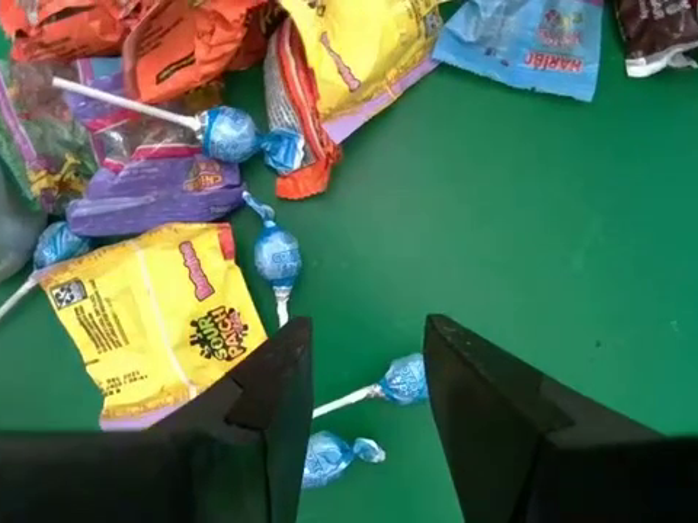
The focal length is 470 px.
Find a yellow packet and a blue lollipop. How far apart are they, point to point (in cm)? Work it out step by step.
Yellow packet: at (150, 302), depth ≈ 18.7 cm
Blue lollipop: at (277, 254), depth ≈ 18.7 cm
Difference across the image ≈ 5.4 cm
Depth difference = 18.7 − 18.7 = 0.0 cm
Distance = √(difference across the image² + depth difference²) = √(5.4² + 0.0²) = 5.4 cm
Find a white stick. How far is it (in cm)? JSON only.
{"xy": [189, 122], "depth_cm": 18.4}
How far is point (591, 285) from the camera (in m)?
0.200
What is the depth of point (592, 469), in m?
0.050
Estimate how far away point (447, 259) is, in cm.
20.2
